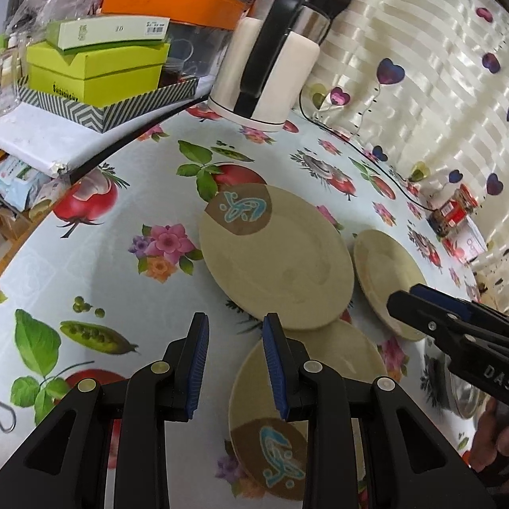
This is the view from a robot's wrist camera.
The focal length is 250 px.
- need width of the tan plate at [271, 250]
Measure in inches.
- 5.7 inches
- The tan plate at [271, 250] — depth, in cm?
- 21.0 centimeters
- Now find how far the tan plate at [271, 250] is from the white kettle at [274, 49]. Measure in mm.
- 239 millimeters
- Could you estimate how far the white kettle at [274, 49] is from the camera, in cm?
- 20.6 centimeters
